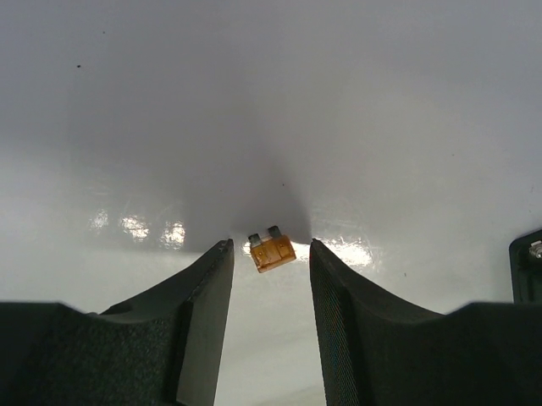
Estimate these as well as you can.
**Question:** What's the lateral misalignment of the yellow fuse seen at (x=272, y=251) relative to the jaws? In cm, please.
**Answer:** Right: 0.7 cm

